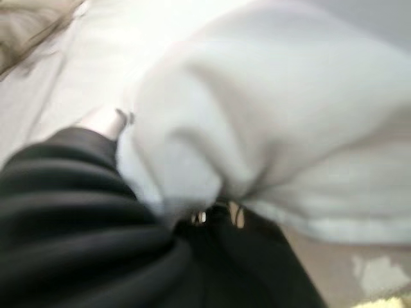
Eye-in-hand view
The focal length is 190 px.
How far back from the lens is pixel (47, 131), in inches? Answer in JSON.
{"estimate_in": 15.6}
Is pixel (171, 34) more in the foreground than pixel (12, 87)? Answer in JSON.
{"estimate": true}
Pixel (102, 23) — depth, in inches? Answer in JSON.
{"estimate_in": 17.1}
